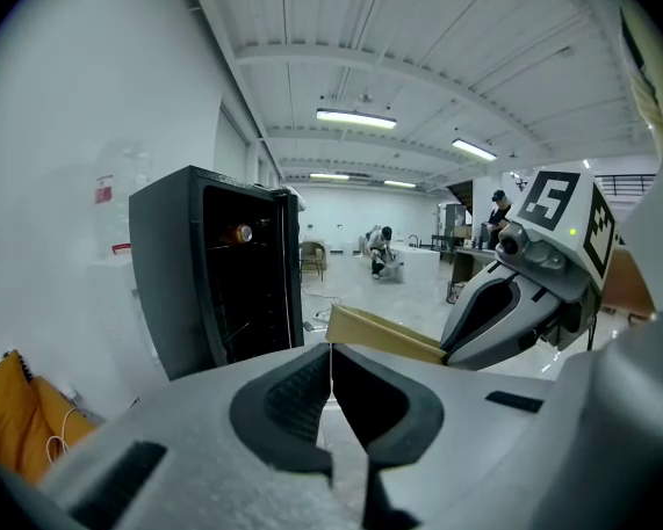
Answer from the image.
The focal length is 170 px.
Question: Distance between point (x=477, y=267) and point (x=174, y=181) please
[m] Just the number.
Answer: 3.027

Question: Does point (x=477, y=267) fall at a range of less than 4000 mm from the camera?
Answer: Yes.

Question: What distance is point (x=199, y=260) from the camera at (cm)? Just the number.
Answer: 29.3

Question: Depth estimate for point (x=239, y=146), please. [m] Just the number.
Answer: 2.587

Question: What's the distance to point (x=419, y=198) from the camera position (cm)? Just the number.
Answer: 490.4

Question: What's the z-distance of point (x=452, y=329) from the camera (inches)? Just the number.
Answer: 5.4

